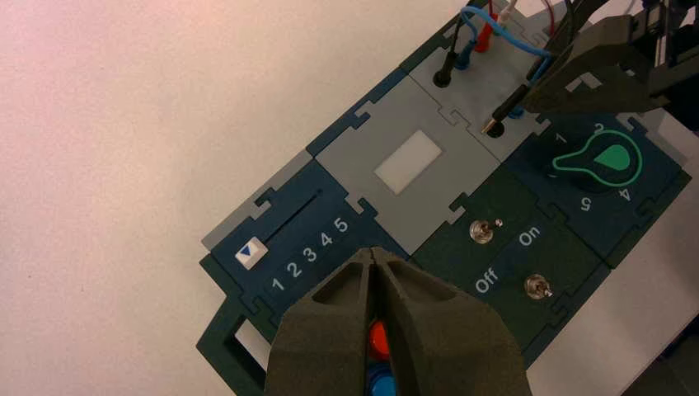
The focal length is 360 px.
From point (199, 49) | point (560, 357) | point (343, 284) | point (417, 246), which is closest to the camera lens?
point (343, 284)

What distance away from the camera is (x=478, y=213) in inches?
10.38

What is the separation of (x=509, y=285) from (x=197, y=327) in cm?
27.1

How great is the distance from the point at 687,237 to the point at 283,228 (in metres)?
0.39

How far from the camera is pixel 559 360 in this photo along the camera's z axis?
326 mm

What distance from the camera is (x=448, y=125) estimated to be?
0.28m

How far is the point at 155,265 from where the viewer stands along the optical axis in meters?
0.34

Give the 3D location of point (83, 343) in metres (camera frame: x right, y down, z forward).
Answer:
(-0.242, 0.133, 0.322)

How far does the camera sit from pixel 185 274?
1.100 ft

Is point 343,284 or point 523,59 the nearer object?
point 343,284

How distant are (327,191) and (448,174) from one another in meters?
0.09

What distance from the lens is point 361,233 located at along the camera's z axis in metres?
0.26

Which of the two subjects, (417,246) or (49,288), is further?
(49,288)

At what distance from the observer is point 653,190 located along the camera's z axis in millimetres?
270

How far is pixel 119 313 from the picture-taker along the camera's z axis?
1.075 ft

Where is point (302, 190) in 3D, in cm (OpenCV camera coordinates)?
(-3.4, -0.6, 26.3)

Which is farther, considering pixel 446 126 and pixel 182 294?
pixel 182 294

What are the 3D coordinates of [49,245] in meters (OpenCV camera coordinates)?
(-0.287, 0.045, 0.338)

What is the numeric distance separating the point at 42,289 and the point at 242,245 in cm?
23.0

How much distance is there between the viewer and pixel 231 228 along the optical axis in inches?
10.11

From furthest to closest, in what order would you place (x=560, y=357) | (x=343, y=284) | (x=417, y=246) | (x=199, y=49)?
(x=199, y=49) → (x=560, y=357) → (x=417, y=246) → (x=343, y=284)

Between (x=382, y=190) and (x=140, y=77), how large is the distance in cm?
29.3

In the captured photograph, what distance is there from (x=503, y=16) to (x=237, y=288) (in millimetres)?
293
